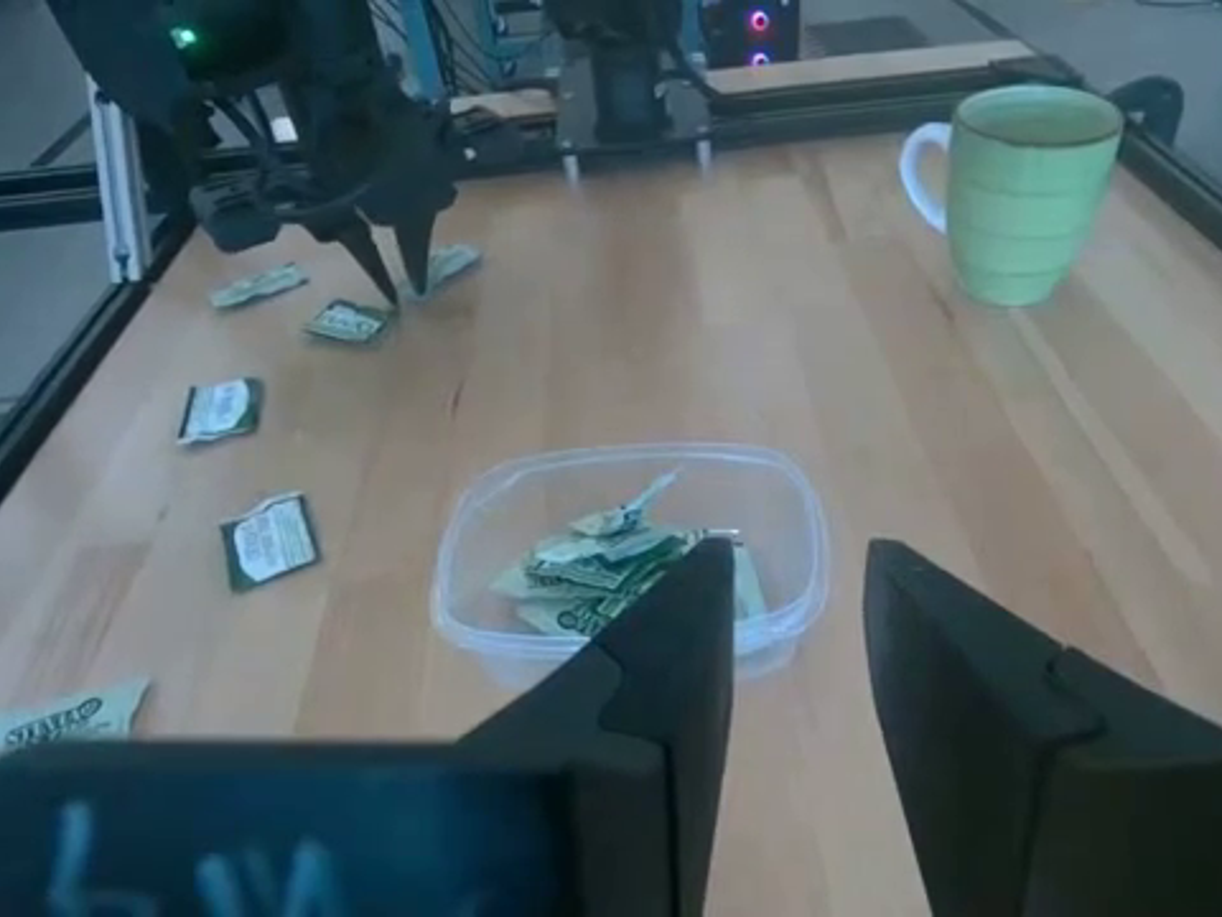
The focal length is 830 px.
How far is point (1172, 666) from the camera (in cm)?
31.2
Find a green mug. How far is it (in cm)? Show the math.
Location: (1032, 141)
Endpoints: (964, 289), (1032, 86)
Size in the image = sqrt((1032 - 964)**2 + (289 - 86)**2) = 214 px
Actual size ~ 11.7 cm
Distance from the camera = focal length * actual size / size in the image = 830 * 11.7 / 214 = 45.4 cm
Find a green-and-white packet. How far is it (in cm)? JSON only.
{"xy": [268, 536], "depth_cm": 38.6}
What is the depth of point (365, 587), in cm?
36.2
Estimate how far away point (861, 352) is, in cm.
46.8
